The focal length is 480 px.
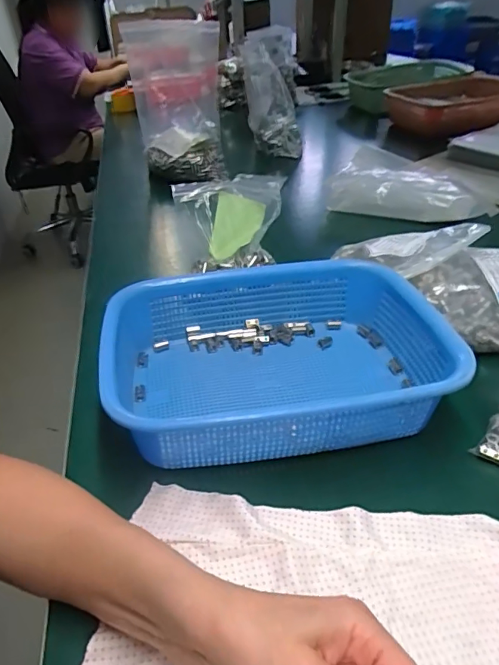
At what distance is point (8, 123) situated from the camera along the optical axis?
2159mm

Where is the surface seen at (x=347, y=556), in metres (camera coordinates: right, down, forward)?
(0.063, 0.148, 0.316)

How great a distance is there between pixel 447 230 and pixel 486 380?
17.8 cm

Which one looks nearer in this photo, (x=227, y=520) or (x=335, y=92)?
(x=227, y=520)

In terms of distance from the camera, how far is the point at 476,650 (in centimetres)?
27.6

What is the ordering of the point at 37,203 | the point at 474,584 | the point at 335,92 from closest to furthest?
the point at 474,584, the point at 335,92, the point at 37,203

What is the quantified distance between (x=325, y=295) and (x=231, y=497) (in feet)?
0.822

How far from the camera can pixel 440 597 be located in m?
0.299

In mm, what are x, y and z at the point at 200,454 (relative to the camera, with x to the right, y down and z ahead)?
(-38, 92, 355)

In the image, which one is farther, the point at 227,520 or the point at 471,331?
the point at 471,331

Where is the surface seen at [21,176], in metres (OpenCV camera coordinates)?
(-1.112, -0.761, 2.245)

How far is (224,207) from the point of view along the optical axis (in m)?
0.616

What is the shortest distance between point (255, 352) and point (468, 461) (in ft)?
0.684

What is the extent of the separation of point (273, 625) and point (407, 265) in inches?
16.44

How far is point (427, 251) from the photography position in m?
0.535

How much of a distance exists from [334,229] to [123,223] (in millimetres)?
363

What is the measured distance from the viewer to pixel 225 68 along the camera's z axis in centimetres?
142.3

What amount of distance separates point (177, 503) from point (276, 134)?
2.898ft

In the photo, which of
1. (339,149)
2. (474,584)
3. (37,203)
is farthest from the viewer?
(37,203)

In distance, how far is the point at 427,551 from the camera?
32.3 centimetres

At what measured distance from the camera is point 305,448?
1.220ft

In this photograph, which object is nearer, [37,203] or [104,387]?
[104,387]

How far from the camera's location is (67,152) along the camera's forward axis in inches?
83.96
